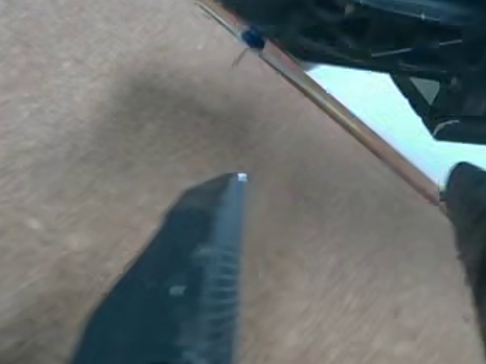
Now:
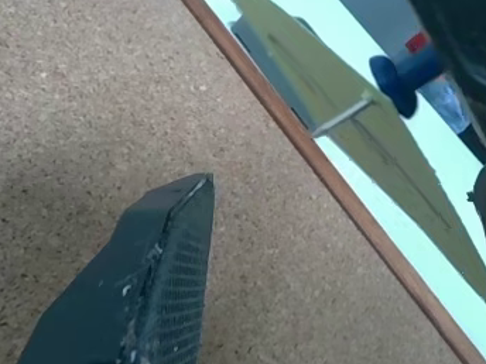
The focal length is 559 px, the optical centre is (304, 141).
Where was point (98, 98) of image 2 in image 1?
[115, 74]
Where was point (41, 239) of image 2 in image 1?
[104, 190]
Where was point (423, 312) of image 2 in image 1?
[430, 201]
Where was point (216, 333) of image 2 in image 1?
[256, 239]
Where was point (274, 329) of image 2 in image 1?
[302, 230]
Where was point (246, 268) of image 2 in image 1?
[269, 188]
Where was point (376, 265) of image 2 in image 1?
[381, 169]
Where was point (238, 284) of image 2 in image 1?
[265, 201]
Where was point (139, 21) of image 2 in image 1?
[130, 1]
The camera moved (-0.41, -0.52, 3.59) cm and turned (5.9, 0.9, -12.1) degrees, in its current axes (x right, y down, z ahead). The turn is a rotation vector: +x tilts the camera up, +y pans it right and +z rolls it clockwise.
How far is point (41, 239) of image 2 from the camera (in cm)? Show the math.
In image 1: (104, 190)
Lens distortion: small
Without the rotation = (104, 190) rotated by (-5.9, -0.9, 12.1) degrees = (80, 204)
Disparity in x = 80 - 41 = 39 px
Pixels from centre = 80 - 304 = -224 px
Depth = (focal length · move right - pixels from centre · move ahead) / disparity = (559 · (-0.41) - (-224) · 3.59) / 39 = (-229.19 - (-804.16)) / 39 = 574.97 / 39 = 14.7 cm
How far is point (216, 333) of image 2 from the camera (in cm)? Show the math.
In image 1: (256, 239)
Lens distortion: small
Without the rotation = (256, 239) rotated by (-5.9, -0.9, 12.1) degrees = (220, 286)
Disparity in y = 286 - 333 = -47 px
Pixels from centre = 286 - 141 = 145 px
Depth = (focal length · move down - pixels from centre · move ahead) / disparity = (559 · (-0.52) - 145 · 3.59) / (-47) = (-290.68 - 520.55) / (-47) = -811.23 / (-47) = 17.3 cm
